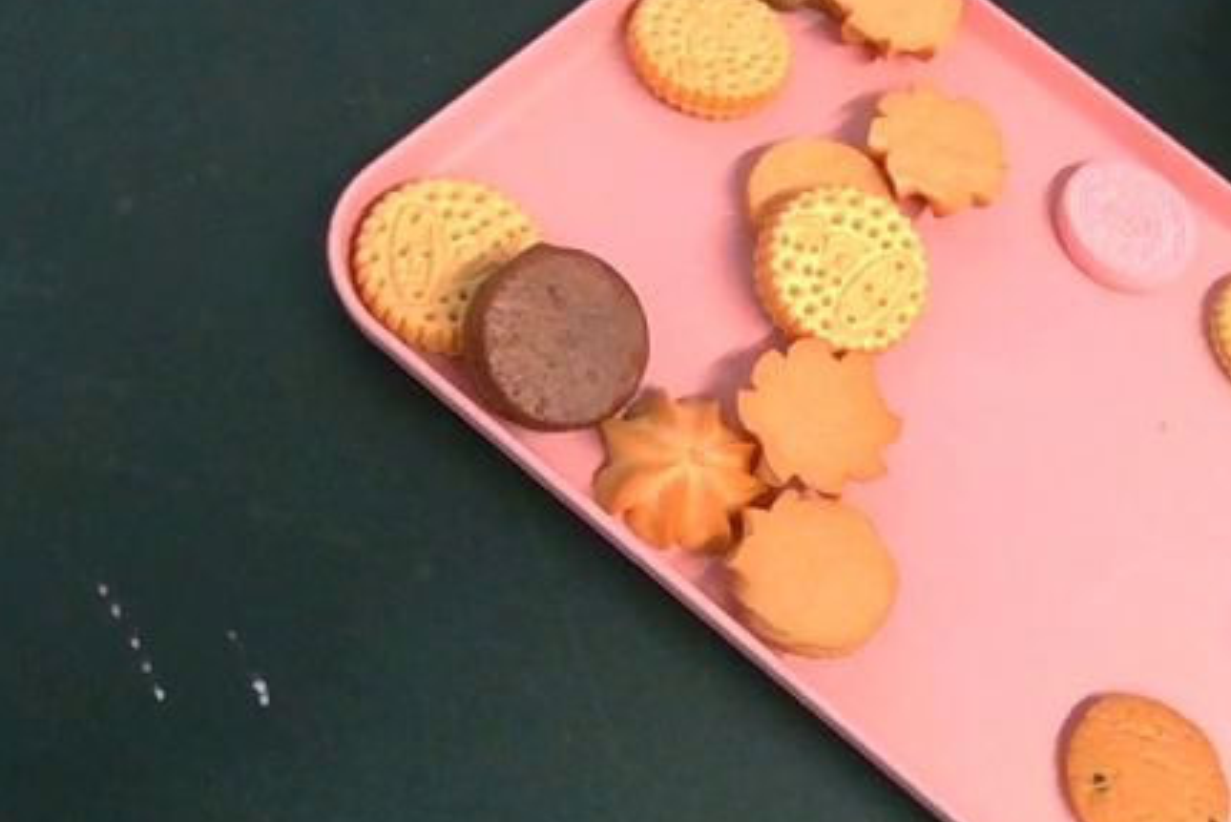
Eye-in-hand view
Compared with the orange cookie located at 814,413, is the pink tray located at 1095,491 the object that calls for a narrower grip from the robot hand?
no
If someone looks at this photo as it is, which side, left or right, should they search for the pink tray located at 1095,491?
right
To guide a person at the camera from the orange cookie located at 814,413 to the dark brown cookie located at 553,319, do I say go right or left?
left
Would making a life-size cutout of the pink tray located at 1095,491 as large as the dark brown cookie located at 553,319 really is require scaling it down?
yes
